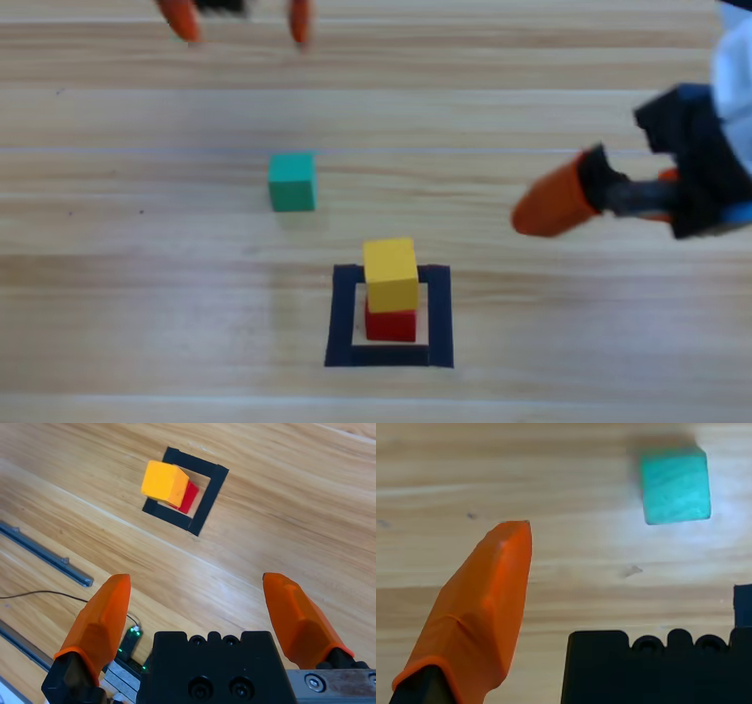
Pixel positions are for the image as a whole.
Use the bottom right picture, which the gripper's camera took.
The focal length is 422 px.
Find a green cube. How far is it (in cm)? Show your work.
Pixel: (673, 487)
Edges: (642, 488), (708, 482)
Size in pixels = √((708 − 642)² + (488 − 482)²) = 66 px
True size ≈ 3.9 cm
Distance from the camera = focal length × true size ÷ size in pixels = 422 × 3.9 ÷ 66 = 24.9 cm
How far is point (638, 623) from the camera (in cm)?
32.3
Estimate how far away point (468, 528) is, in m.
0.31
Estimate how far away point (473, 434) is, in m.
0.29
